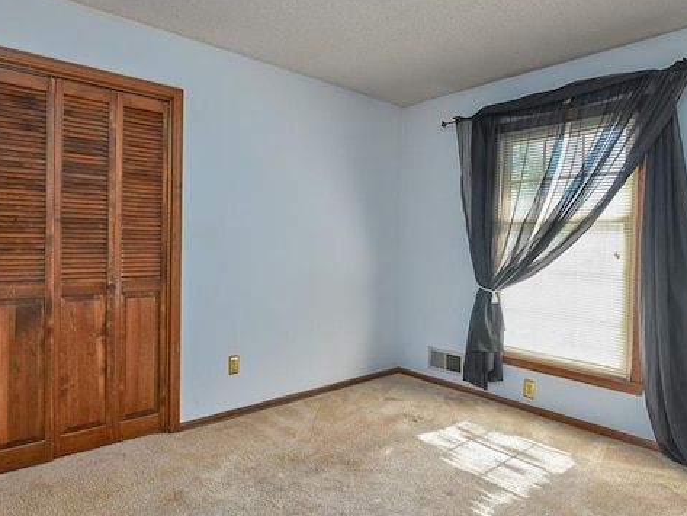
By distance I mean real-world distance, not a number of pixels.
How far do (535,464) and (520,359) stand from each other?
3.13ft

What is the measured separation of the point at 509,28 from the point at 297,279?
2.12 metres

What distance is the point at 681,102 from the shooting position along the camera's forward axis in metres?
2.69

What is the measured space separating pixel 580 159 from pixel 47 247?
3192 millimetres

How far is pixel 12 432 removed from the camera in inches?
87.0

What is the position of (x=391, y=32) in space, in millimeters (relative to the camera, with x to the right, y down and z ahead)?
(274, -1322, 2650)

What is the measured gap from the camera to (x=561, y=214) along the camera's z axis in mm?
3031

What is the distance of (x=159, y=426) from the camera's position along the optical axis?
8.97 feet

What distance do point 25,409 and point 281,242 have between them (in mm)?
1824

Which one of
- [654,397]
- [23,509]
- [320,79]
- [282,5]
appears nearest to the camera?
[23,509]

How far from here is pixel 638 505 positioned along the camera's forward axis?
224 centimetres

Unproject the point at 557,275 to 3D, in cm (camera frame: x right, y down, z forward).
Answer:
(147, 12, 327)

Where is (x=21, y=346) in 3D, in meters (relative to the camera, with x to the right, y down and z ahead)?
(-1.66, 0.46, 2.22)

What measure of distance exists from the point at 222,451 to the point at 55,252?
1.43 m

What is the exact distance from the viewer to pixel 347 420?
3081 mm

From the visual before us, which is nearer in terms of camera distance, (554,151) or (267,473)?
(267,473)

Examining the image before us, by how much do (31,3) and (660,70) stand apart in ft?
11.3

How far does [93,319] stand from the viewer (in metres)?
2.46

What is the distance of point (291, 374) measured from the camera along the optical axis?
3409mm

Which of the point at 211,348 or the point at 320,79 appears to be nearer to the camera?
the point at 211,348

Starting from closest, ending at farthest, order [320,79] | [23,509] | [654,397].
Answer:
[23,509] → [654,397] → [320,79]

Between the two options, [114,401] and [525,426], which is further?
[525,426]

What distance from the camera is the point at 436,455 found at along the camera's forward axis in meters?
2.65
